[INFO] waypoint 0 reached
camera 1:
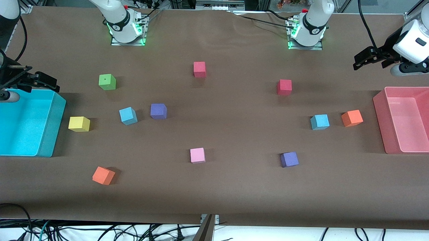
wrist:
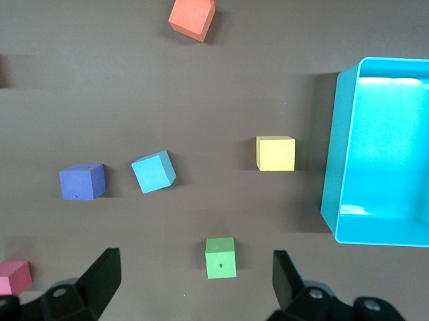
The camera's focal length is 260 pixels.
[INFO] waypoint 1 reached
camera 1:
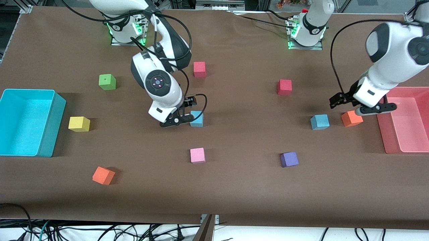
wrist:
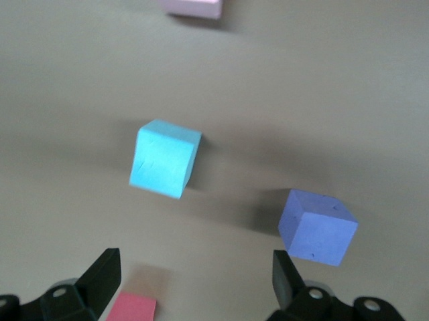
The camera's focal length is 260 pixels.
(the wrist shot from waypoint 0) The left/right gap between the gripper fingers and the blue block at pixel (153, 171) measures 10.6 cm left.
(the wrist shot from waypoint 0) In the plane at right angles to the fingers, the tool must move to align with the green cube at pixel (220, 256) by 2.4 cm right and 17.8 cm down.
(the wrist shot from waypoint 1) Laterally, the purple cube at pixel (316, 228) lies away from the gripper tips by 12.1 cm right.
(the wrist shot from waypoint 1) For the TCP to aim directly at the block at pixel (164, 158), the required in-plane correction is 4.3 cm left and 4.9 cm up.
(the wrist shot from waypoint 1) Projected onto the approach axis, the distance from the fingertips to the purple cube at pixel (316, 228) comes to 11.3 cm.
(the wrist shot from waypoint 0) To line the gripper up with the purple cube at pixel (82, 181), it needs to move 24.5 cm left.
